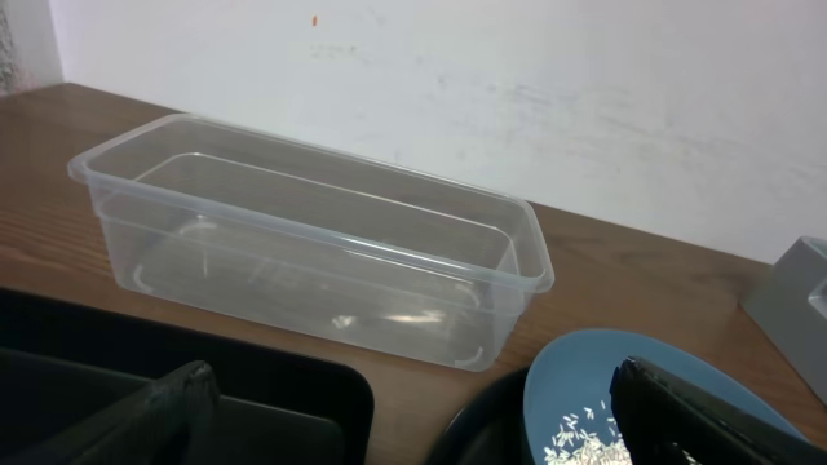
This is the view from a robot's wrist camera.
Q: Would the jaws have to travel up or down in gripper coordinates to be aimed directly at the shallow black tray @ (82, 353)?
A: down
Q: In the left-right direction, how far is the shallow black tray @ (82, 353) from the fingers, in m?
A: 0.199m left
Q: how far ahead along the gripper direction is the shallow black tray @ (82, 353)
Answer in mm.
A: 119mm
